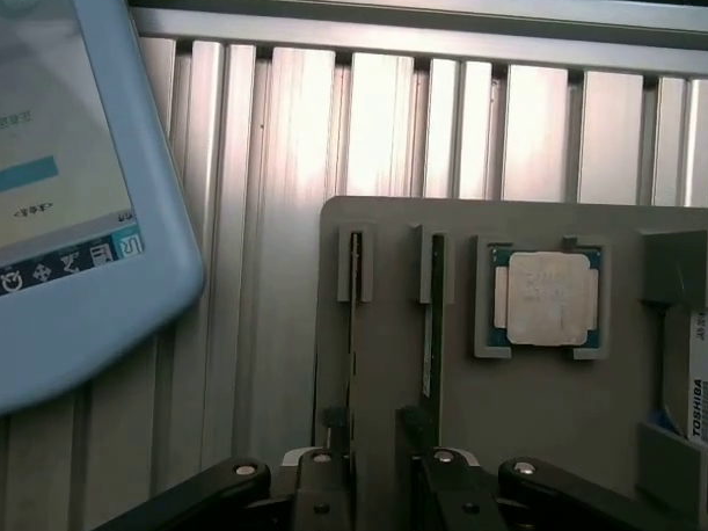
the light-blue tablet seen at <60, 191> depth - 188 mm
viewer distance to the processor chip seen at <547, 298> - 212 mm
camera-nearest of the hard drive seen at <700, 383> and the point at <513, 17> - The hard drive seen at <700, 383>
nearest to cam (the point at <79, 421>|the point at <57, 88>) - The point at <57, 88>
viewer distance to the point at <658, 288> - 216 mm
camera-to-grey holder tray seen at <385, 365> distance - 222 mm
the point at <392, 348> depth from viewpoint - 222 mm
